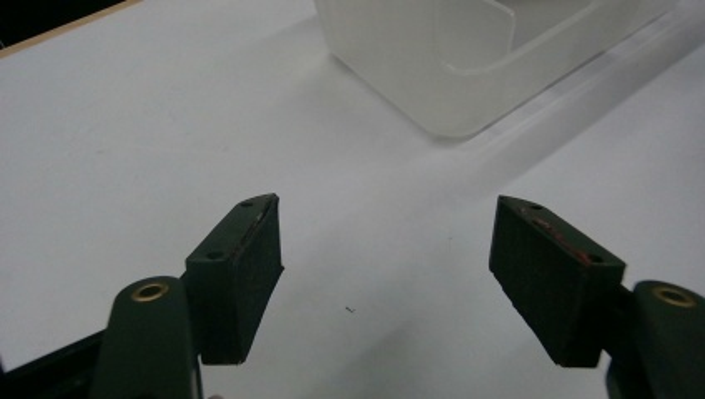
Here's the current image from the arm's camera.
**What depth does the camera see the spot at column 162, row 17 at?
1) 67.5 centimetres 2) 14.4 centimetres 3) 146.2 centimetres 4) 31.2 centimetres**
4) 31.2 centimetres

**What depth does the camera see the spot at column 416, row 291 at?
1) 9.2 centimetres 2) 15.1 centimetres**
2) 15.1 centimetres

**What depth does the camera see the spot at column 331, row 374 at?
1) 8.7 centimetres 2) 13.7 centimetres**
2) 13.7 centimetres

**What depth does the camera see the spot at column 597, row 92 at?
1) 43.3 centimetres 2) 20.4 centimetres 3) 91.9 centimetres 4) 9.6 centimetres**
2) 20.4 centimetres

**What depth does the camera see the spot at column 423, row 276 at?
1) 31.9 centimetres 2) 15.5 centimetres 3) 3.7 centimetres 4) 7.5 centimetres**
2) 15.5 centimetres

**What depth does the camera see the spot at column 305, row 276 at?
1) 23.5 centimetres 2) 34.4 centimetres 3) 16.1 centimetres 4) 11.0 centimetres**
3) 16.1 centimetres

